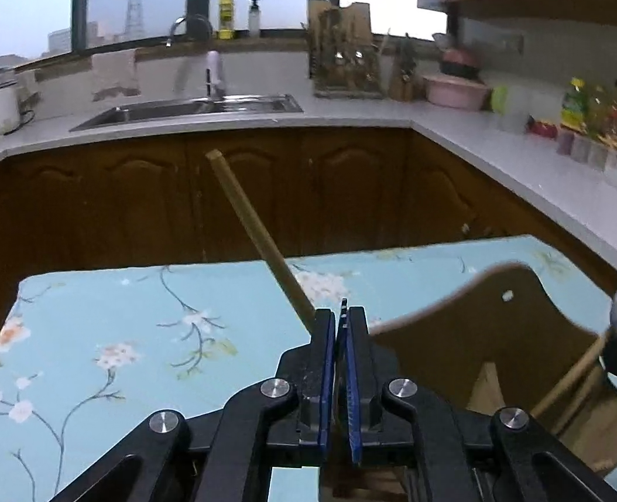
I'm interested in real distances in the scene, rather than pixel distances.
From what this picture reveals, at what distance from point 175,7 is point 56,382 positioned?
171.3cm

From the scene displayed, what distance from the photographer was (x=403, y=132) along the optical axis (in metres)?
1.102

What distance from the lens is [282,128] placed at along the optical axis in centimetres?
104.7

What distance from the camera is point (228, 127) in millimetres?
1016

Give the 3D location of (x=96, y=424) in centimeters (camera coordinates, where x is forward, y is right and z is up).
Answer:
(24.3, -18.1, -14.9)

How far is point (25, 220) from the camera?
3.395 ft

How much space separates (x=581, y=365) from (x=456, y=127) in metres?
1.018

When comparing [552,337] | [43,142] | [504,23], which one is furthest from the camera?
[504,23]

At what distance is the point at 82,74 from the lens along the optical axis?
129.3 centimetres

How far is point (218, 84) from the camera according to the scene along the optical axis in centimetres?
131.6

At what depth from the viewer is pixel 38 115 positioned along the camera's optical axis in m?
1.312

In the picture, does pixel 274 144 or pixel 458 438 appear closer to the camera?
pixel 458 438

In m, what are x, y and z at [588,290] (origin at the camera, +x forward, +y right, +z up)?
(0.389, 0.383, -0.063)

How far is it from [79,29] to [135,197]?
3.634ft

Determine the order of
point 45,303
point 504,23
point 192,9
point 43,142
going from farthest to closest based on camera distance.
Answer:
1. point 192,9
2. point 504,23
3. point 43,142
4. point 45,303

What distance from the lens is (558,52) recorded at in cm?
92.1

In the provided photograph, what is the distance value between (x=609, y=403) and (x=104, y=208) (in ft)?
4.235

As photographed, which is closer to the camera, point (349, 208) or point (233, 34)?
point (349, 208)

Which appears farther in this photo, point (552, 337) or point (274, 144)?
point (274, 144)

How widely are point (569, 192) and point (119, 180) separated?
1.223 metres

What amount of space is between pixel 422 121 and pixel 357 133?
216 millimetres

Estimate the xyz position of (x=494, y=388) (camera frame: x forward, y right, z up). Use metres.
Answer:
(0.140, 0.083, -0.064)

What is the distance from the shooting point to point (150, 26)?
137.1 centimetres
